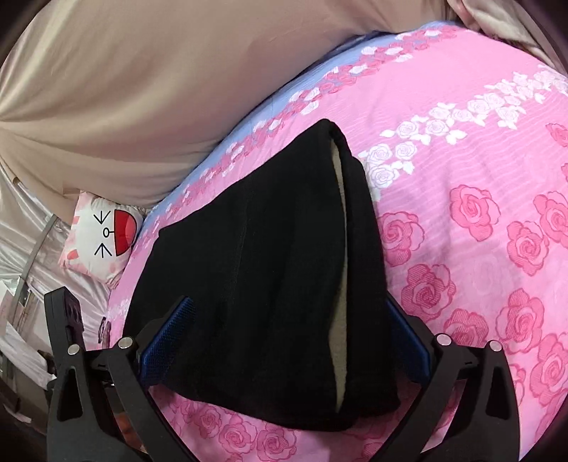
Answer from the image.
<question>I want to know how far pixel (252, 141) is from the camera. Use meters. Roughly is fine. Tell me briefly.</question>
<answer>0.41 m.</answer>
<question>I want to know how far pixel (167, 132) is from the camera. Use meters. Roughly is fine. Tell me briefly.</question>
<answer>0.45 m.</answer>
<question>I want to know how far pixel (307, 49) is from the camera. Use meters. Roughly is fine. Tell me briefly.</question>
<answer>0.34 m.</answer>
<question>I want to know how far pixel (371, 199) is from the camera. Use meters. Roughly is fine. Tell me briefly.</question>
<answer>0.15 m.</answer>
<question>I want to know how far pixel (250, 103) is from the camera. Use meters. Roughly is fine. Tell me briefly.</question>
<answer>0.45 m.</answer>
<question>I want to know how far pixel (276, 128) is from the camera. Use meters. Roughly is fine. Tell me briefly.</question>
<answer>0.36 m.</answer>
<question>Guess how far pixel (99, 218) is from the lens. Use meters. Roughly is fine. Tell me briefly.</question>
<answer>About 0.65 m.</answer>
